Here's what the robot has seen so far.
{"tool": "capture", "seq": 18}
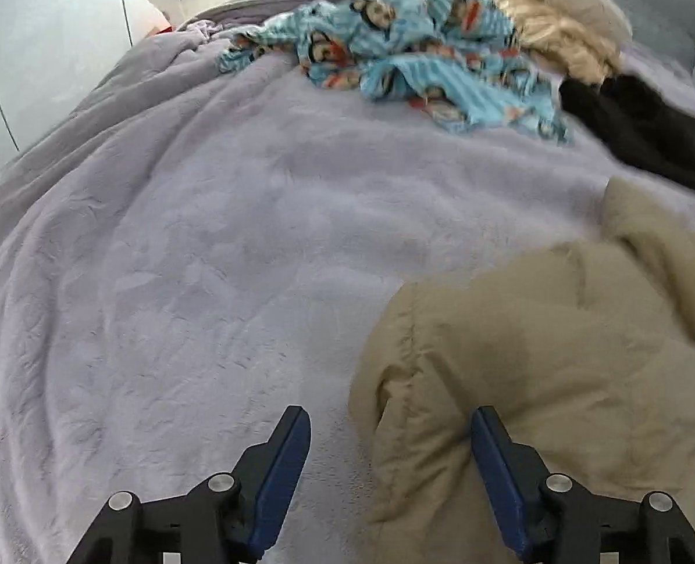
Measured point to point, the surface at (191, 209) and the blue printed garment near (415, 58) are 24.5 cm apart.
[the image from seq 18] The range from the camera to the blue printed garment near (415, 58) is 29.8 cm.
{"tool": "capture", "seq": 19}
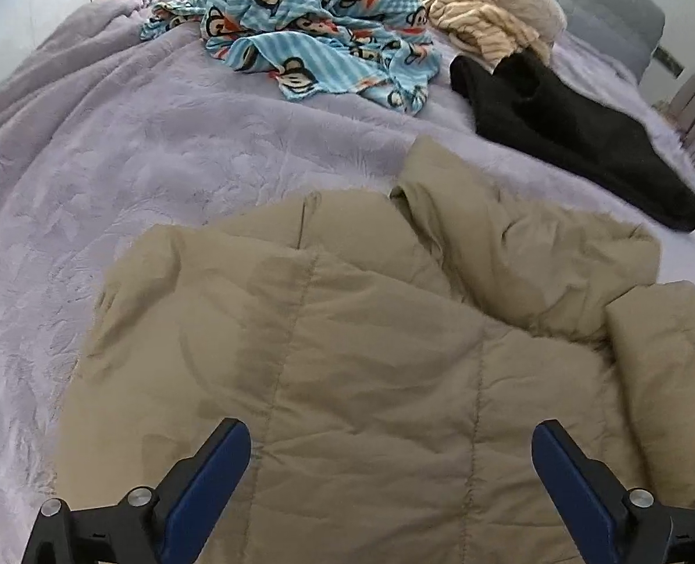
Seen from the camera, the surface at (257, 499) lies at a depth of 12.6 cm.
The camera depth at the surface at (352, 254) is 19.7 cm.
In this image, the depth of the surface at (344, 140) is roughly 29.4 cm.
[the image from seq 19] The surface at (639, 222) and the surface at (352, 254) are 44.3 cm apart.
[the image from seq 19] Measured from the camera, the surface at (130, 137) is 27.7 cm away.
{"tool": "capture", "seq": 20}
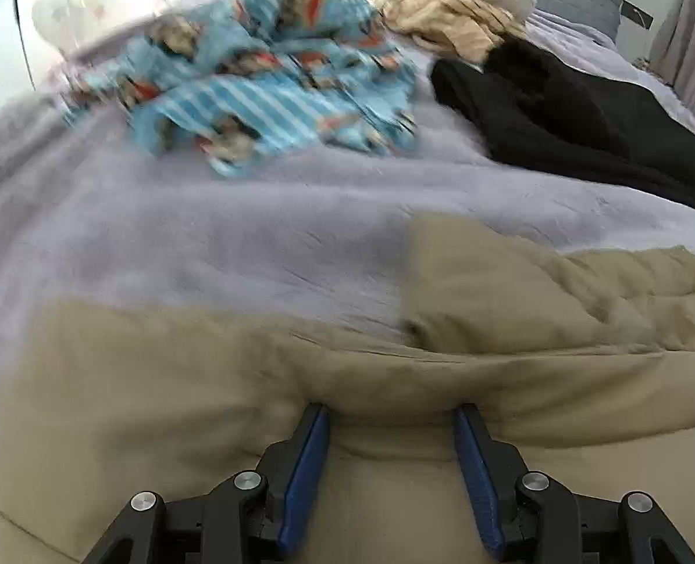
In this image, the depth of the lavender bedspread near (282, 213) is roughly 20.5 cm.
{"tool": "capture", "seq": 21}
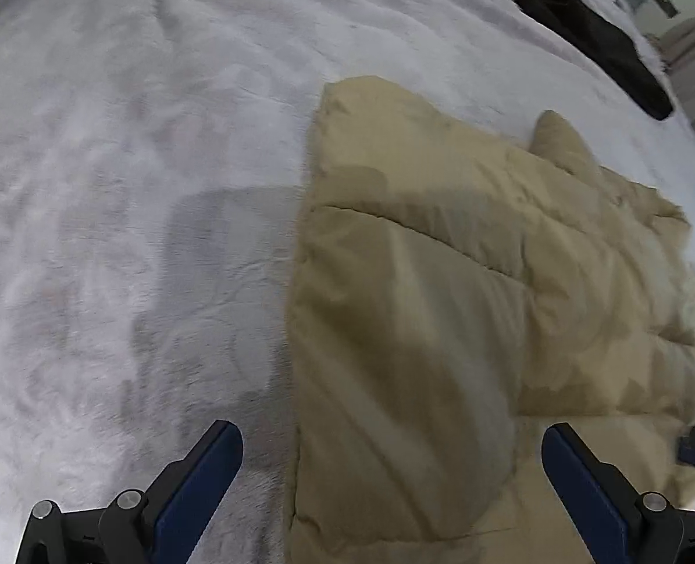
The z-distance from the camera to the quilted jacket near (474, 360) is 12.8 cm.
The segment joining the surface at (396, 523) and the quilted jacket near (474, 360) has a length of 6.7 cm.
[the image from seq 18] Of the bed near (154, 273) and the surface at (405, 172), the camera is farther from the surface at (405, 172).
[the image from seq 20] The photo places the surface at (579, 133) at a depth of 28.3 cm.
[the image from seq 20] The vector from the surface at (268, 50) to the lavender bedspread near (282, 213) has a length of 26.0 cm.
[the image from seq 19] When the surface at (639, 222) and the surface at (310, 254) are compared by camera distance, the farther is the surface at (639, 222).
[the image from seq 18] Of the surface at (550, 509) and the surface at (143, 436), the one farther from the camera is the surface at (143, 436).
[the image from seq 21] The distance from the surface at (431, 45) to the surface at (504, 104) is 9.5 cm.
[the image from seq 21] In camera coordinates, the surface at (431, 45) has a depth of 30.0 cm.
